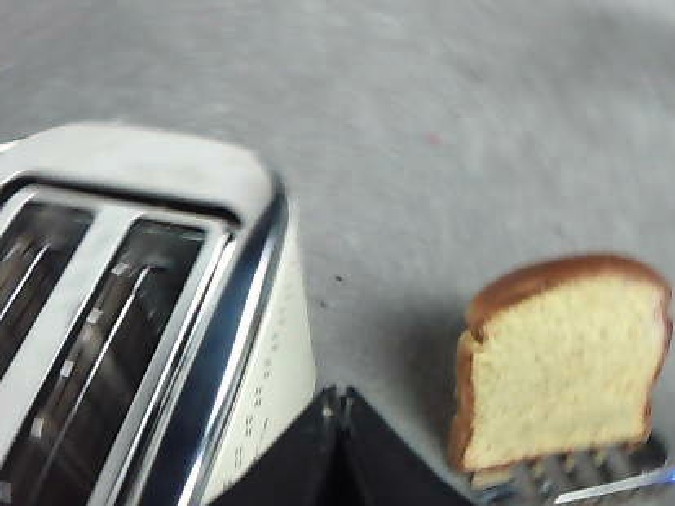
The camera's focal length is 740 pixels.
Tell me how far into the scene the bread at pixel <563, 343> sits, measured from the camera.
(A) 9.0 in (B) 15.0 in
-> (B)
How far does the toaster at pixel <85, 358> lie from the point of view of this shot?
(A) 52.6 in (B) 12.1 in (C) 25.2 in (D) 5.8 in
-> (B)
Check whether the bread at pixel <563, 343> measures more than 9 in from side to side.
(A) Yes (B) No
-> (B)
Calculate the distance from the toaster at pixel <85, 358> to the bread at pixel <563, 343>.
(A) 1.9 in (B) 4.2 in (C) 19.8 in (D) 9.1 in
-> (D)
